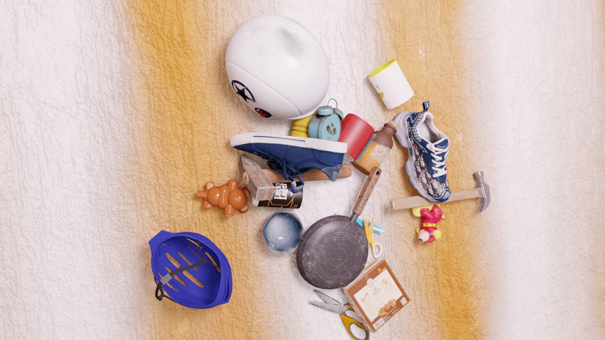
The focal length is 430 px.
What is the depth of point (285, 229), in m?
1.08
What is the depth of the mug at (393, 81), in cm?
115.4
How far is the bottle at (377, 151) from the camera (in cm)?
116.0
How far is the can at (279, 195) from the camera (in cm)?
108.9
